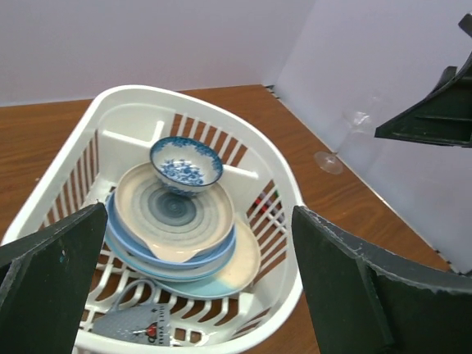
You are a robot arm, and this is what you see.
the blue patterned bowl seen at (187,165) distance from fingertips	410 millimeters
